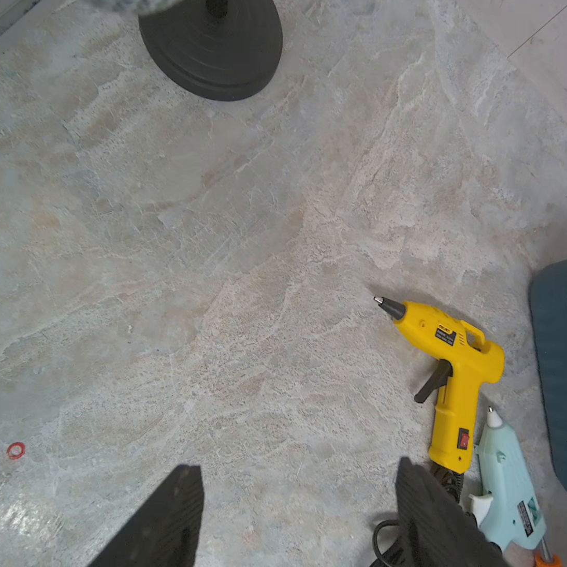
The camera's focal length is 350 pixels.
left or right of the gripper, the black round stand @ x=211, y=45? left
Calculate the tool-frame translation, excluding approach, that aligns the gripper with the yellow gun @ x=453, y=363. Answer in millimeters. 130 millimeters right; 107 millimeters down
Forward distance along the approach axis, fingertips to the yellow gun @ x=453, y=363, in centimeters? approximately 17.2 centimeters
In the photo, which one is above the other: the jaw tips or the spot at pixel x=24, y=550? the jaw tips
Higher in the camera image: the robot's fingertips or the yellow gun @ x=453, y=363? the yellow gun @ x=453, y=363
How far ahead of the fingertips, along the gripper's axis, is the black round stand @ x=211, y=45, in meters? approximately 0.246 meters
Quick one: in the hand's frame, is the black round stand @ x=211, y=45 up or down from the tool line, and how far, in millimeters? 117 millimeters up
